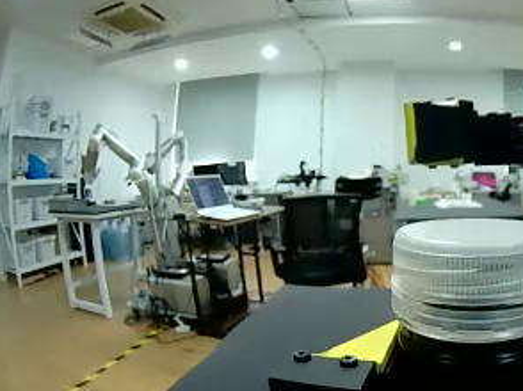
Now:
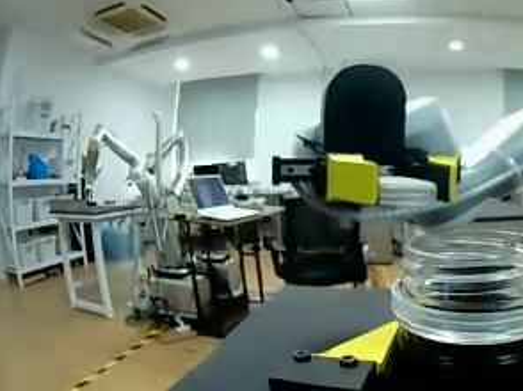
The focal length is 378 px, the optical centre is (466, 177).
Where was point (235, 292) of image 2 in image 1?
[234, 292]
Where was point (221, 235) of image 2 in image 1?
[220, 235]
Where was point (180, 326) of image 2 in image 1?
[179, 326]
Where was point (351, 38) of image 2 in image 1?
[350, 38]
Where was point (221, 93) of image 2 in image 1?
[221, 93]
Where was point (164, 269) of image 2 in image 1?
[163, 269]
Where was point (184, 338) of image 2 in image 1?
[183, 338]
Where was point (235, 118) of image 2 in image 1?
[235, 118]
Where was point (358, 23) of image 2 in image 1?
[357, 23]
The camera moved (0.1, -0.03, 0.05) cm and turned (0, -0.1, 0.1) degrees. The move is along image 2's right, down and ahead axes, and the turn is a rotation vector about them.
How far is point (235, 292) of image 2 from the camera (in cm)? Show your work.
In image 1: (234, 292)
Lens distortion: too large to triangulate
Depth by eye: about 211.7 cm
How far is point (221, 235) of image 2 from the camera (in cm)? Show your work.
In image 1: (220, 235)
Lens distortion: too large to triangulate
Depth by eye: about 247.0 cm
